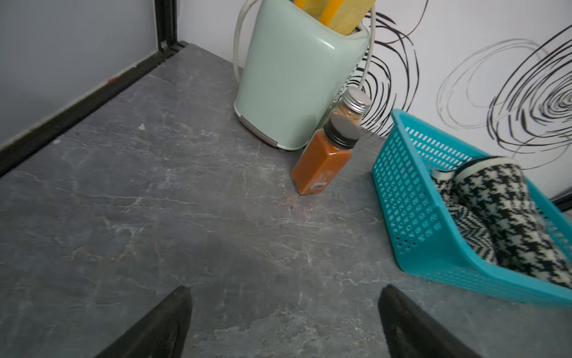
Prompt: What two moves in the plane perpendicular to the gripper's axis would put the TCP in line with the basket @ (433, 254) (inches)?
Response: right 6.6 in, then down 3.2 in

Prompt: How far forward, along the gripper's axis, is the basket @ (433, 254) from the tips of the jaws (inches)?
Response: 4.0 in

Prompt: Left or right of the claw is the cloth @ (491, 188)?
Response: right

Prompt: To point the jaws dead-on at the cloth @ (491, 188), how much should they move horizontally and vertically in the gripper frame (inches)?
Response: right 14.2 in, then down 3.2 in

